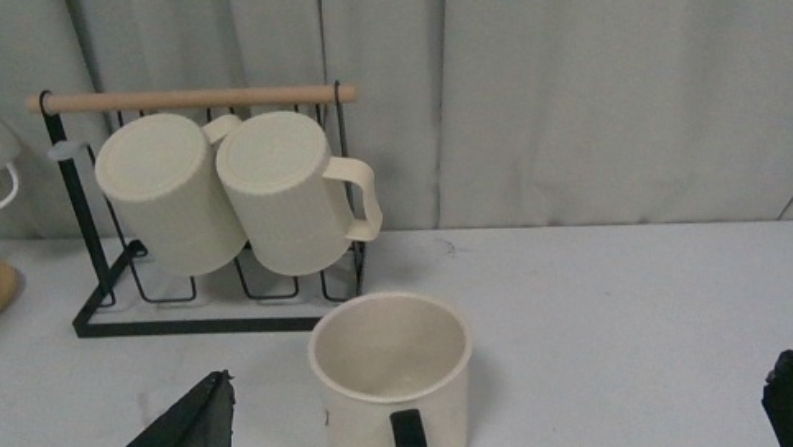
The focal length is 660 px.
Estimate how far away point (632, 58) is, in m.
0.539
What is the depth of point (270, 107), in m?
0.510
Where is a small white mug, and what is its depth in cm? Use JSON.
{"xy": [279, 171], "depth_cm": 42.5}
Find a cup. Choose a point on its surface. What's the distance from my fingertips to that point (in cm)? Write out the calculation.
Where the fingertips would meet: at (472, 375), depth ≈ 10.0 cm
Cup: at (389, 355), depth ≈ 43.2 cm
Forward = object depth - fingertip depth = 43.2 - 10.0 = 33.2 cm
Right of the fingertips ≈ -2.8 cm
Down from the fingertips ≈ 6.2 cm
Total distance = √(forward² + right² + down²) = √(33.2² + (-2.8)² + 6.2²) = 33.9 cm
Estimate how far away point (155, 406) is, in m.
0.460
